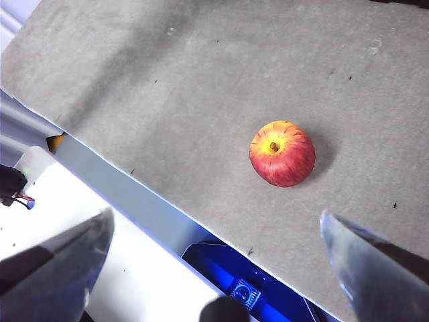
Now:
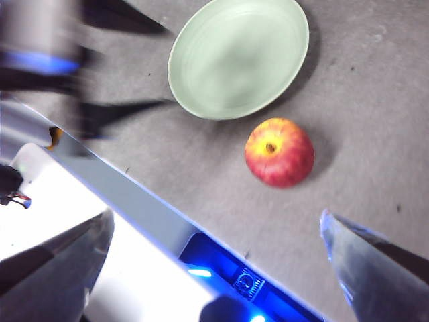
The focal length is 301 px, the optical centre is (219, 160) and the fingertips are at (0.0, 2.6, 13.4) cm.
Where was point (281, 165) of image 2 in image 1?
[285, 163]
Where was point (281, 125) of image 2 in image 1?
[285, 126]
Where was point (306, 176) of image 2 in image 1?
[307, 175]
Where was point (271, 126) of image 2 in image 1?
[275, 127]
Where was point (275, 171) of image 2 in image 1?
[278, 168]
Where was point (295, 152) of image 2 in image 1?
[298, 151]
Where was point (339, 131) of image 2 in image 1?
[338, 135]
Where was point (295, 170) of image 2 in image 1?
[298, 168]
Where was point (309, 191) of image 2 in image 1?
[310, 190]
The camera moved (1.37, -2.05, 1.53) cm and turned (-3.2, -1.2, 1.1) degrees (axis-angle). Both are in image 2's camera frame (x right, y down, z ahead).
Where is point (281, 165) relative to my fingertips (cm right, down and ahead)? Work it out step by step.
Match in image 1: (285, 163)
Lens distortion: small
Without the rotation = (285, 163) rotated by (3.2, 1.2, -1.1) degrees = (292, 145)
Parallax in y = 145 - 165 = -20 px
Pixels from centre = 145 - 160 = -15 px
Depth = (focal length · move down - pixels from centre · move ahead) / parallax = (301 · (-2.05) - (-15) · 1.53) / (-20) = (-617.05 - (-22.95)) / (-20) = -594.1 / (-20) = 29.7 cm
Right of the camera = (x - centre x) · depth / focal length = (281 - 219) · 29.7 / 301 = 6.1 cm
Down from the camera = (y - centre y) · depth / focal length = (165 - 160) · 29.7 / 301 = 0.5 cm
From the fingertips = (right, down, depth) - fingertips = (6.1, 0.5, 29.7) - (0.0, 2.6, 13.4) = (6.1, -2.1, 16.3) cm
If I closed now, would that point be between the fingertips? no
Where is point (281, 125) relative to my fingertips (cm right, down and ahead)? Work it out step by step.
Match in image 1: (285, 126)
Lens distortion: small
Without the rotation = (285, 126) rotated by (3.2, 1.2, -1.1) degrees = (291, 107)
Parallax in y = 107 - 125 = -18 px
Pixels from centre = 107 - 160 = -53 px
Depth = (focal length · move down - pixels from centre · move ahead) / parallax = (301 · (-2.05) - (-53) · 1.53) / (-18) = (-617.05 - (-81.09)) / (-18) = -535.96 / (-18) = 29.8 cm
Right of the camera = (x - centre x) · depth / focal length = (281 - 219) · 29.8 / 301 = 6.1 cm
Down from the camera = (y - centre y) · depth / focal length = (125 - 160) · 29.8 / 301 = -3.5 cm
From the fingertips = (right, down, depth) - fingertips = (6.1, -3.5, 29.8) - (0.0, 2.6, 13.4) = (6.1, -6.1, 16.4) cm
If I closed now, would that point be between the fingertips? no
